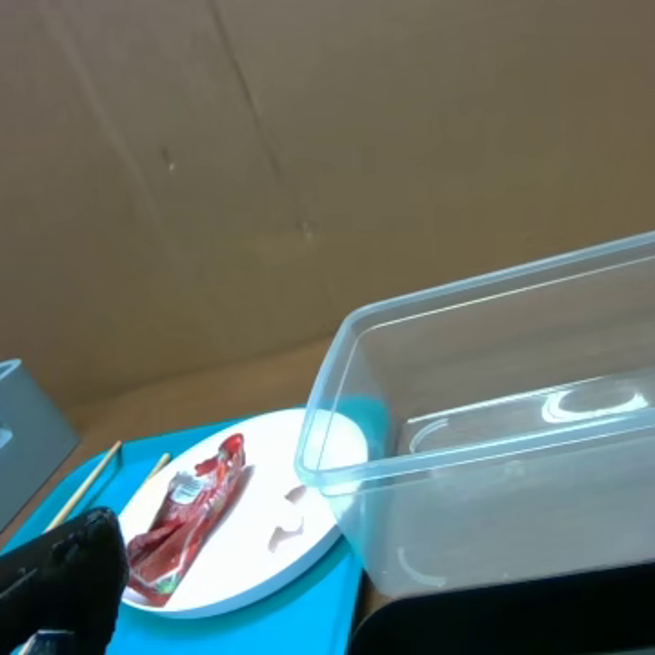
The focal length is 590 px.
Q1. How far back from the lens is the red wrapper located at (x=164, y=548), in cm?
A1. 38.1 centimeters

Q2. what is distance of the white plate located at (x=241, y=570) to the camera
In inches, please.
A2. 14.2 inches

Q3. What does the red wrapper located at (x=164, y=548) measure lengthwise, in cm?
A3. 12.8 centimeters

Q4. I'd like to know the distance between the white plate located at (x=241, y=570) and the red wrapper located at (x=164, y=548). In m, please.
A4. 0.060 meters

